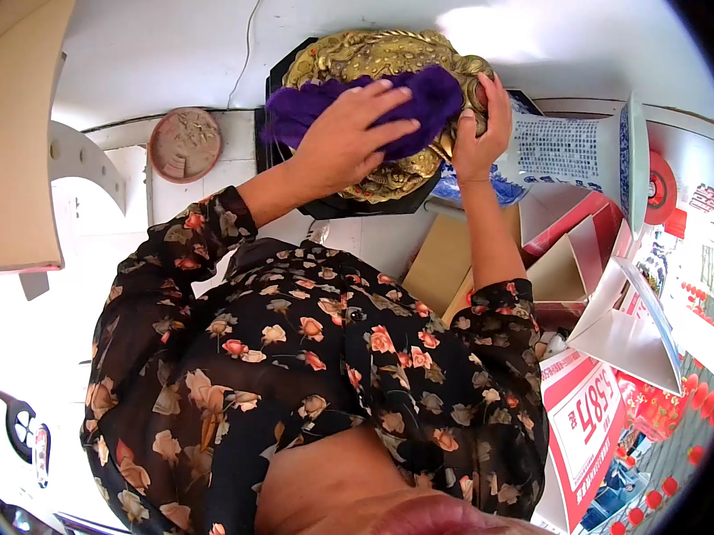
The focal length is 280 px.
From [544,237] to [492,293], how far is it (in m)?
0.718

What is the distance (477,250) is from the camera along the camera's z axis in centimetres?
34.7

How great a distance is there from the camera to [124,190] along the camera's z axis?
2.941ft

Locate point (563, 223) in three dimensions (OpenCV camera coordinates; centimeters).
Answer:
(77.5, -15.4, 79.8)

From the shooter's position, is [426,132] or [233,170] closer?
[426,132]

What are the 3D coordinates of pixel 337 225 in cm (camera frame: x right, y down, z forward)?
(-10.3, -22.2, 144.9)

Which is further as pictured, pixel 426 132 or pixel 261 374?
pixel 426 132

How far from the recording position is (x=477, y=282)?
0.366 metres

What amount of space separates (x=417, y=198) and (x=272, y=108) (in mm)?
417

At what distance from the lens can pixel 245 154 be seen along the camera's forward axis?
1.166m

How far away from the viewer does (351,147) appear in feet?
0.867

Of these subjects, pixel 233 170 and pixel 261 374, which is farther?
pixel 233 170

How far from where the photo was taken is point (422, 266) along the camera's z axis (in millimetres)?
1601

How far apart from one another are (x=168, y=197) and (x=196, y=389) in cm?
122.3

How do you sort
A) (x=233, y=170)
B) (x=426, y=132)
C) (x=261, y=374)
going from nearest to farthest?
1. (x=261, y=374)
2. (x=426, y=132)
3. (x=233, y=170)

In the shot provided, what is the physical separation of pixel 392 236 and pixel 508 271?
121.3cm

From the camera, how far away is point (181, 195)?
1063 mm

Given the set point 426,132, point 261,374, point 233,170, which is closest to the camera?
point 261,374

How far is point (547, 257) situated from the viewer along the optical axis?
0.761 m

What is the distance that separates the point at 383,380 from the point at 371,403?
2.1 centimetres

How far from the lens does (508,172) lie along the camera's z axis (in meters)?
0.577

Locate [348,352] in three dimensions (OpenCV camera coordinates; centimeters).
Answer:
(-0.7, 7.2, 22.5)

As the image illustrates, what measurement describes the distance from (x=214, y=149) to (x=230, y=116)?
0.189 meters
